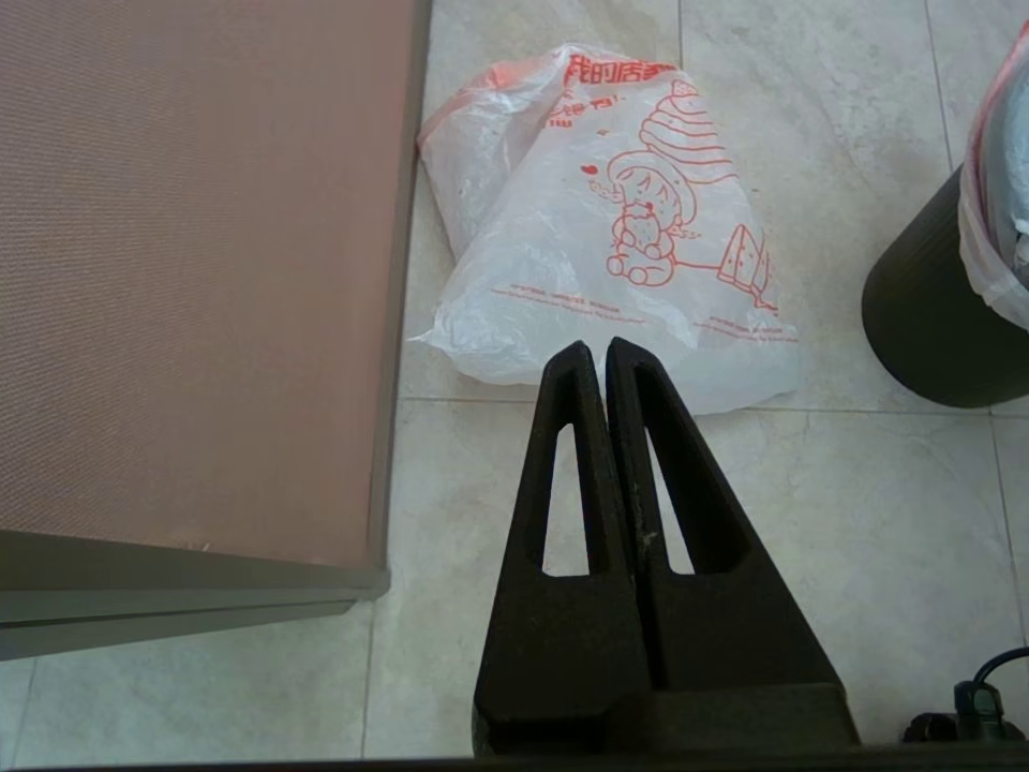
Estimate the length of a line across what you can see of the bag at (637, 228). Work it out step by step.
True size ≈ 31.1 cm
Endpoints: (445, 224), (761, 231)
Size in pixels = √((761 − 445)² + (231 − 224)²) = 316 px
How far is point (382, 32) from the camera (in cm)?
61.4
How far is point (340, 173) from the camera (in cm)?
49.7
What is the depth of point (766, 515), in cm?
68.5
